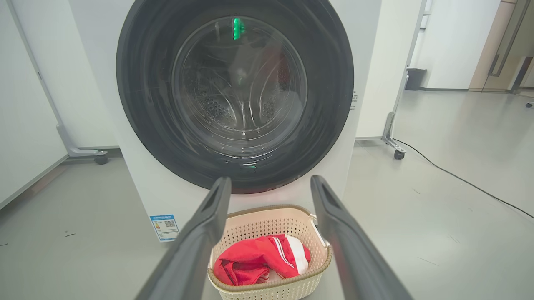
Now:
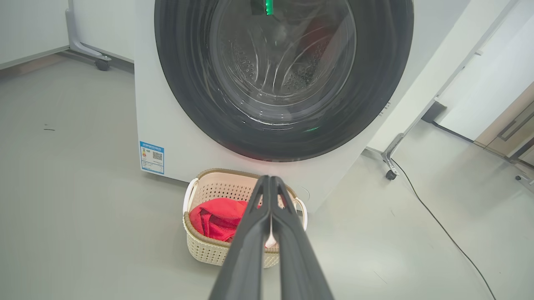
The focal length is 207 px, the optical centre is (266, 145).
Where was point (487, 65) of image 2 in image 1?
[444, 19]
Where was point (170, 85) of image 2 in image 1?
[158, 156]
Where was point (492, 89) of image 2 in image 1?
[460, 37]
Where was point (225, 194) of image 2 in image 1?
[242, 236]
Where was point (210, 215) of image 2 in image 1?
[232, 263]
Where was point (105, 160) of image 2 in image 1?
[124, 246]
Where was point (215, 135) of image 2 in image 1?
[213, 185]
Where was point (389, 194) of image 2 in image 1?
[405, 174]
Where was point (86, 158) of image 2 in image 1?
[107, 250]
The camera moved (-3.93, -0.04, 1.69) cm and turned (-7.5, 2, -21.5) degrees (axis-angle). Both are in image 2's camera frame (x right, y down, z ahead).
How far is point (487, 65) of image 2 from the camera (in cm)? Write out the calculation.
Same point in image 1: (444, 19)
Lens distortion: too large to triangulate
Estimated depth: about 232.3 cm
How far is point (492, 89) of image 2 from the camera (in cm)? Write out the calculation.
Same point in image 1: (460, 37)
Lens distortion: too large to triangulate
Estimated depth: about 244.5 cm
